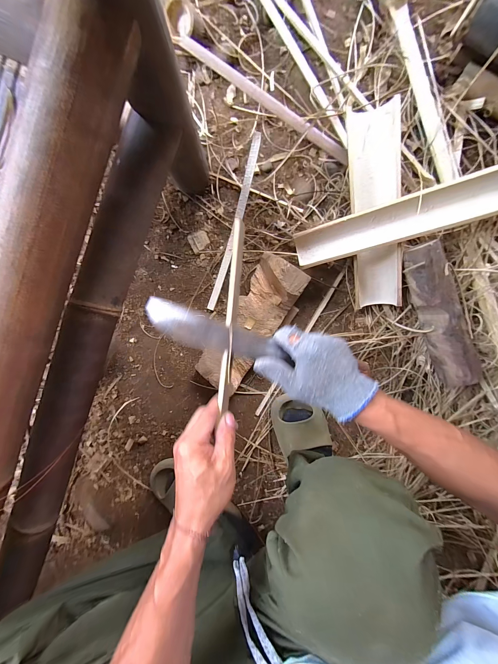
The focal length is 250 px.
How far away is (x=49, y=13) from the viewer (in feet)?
0.622

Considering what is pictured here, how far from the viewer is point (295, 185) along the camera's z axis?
19.65 inches

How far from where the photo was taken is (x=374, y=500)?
18.9 cm

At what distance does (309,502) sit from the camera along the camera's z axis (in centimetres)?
20.1

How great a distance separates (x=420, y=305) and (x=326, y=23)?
56.0 cm

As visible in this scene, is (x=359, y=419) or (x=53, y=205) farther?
(x=359, y=419)

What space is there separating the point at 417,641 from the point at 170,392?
0.504 meters

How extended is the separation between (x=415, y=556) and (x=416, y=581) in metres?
0.012

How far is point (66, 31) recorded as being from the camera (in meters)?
0.189

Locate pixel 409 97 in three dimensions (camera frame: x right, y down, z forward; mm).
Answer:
(303, -442, 468)

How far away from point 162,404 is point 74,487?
0.308m

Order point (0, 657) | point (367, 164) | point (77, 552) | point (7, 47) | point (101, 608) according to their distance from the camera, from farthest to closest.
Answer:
point (77, 552)
point (367, 164)
point (101, 608)
point (0, 657)
point (7, 47)

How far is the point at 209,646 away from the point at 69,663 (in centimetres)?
16.0

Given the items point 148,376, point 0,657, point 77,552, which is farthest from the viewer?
point 77,552

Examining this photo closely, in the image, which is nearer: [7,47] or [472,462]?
[7,47]

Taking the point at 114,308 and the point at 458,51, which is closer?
the point at 114,308

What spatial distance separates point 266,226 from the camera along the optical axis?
0.514 m

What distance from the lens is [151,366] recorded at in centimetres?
56.5

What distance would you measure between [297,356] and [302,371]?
0.020m

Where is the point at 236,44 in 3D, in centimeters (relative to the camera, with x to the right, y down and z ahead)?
(-2.3, -55.3, 47.8)

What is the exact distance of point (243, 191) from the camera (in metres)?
0.485

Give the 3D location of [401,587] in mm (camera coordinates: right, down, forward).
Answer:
(95, 160, 155)

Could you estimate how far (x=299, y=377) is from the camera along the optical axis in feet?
1.043
